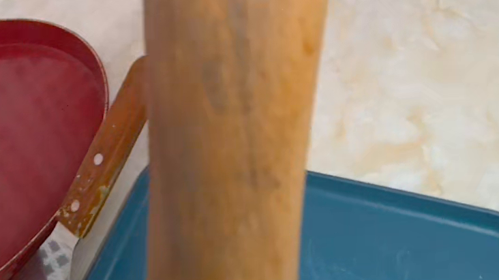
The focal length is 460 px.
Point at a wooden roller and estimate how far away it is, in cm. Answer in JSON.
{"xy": [233, 44], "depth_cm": 6.2}
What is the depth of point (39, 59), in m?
0.47
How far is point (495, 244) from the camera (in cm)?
27.8
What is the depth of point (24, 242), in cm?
33.1
